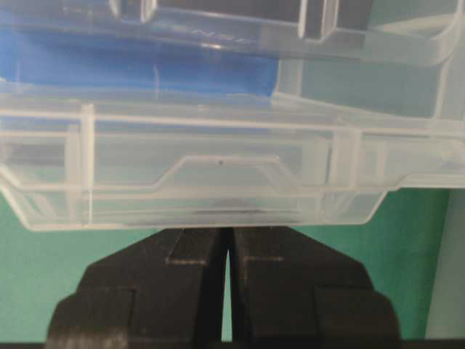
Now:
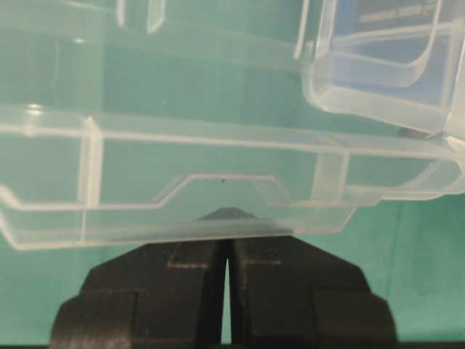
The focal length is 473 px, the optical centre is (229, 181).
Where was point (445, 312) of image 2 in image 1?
out of view
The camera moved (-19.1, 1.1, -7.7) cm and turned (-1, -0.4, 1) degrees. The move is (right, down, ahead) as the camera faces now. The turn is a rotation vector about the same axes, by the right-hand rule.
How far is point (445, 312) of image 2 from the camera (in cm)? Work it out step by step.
In image 1: out of view, so can't triangulate
Estimated depth: about 42.7 cm
